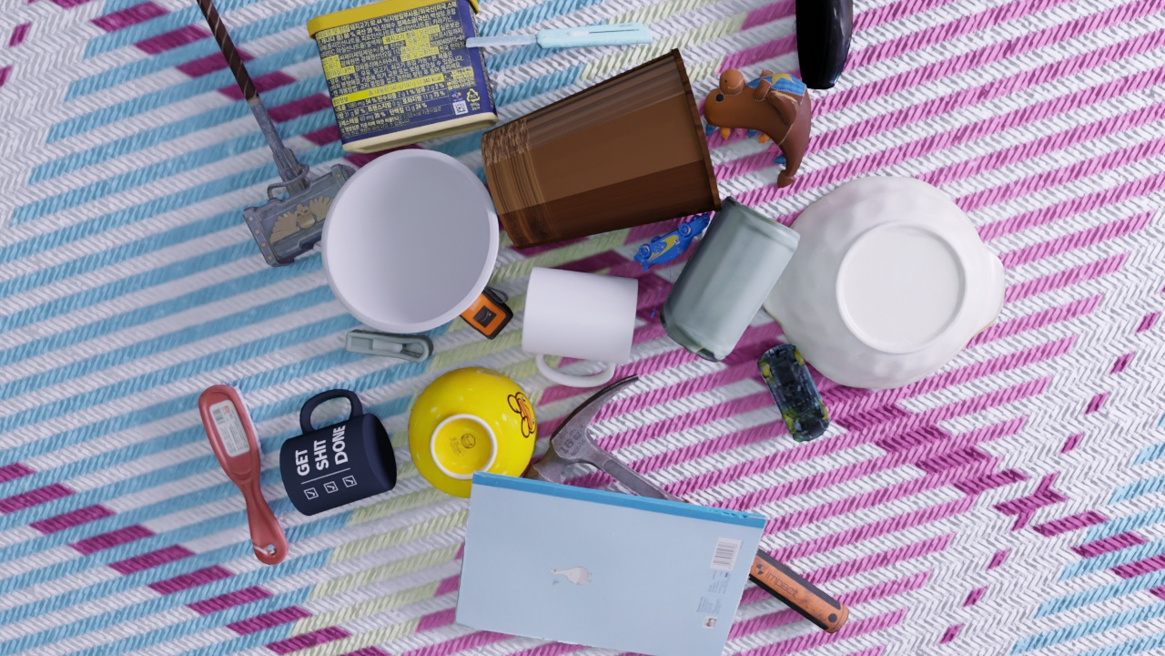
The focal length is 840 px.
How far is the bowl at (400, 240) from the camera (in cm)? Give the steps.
Edge pixels: (410, 149), (410, 333)
Physical span across the line of sight ≈ 15.0 cm
Span in pixels = 333 - 149 = 184 px
Distance = focal length * physical span / span in pixels = 840 * 15.0 / 184 = 68.5 cm
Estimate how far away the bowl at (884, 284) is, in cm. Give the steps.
Edge pixels: (801, 355), (963, 211)
Physical span across the line of sight ≈ 18.5 cm
Span in pixels = sqrt((963 - 801)^2 + (355 - 211)^2) = 217 px
Distance = focal length * physical span / span in pixels = 840 * 18.5 / 217 = 71.6 cm
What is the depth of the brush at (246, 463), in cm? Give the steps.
Edge pixels: (213, 385), (279, 563)
Physical span across the line of sight ≈ 17.3 cm
Span in pixels = sqrt((279 - 213)^2 + (563 - 385)^2) = 190 px
Distance = focal length * physical span / span in pixels = 840 * 17.3 / 190 = 76.5 cm
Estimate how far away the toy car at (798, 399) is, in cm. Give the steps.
Edge pixels: (772, 347), (816, 438)
Physical span across the line of sight ≈ 9.0 cm
Span in pixels = sqrt((816 - 772)^2 + (438 - 347)^2) = 101 px
Distance = focal length * physical span / span in pixels = 840 * 9.0 / 101 = 74.9 cm
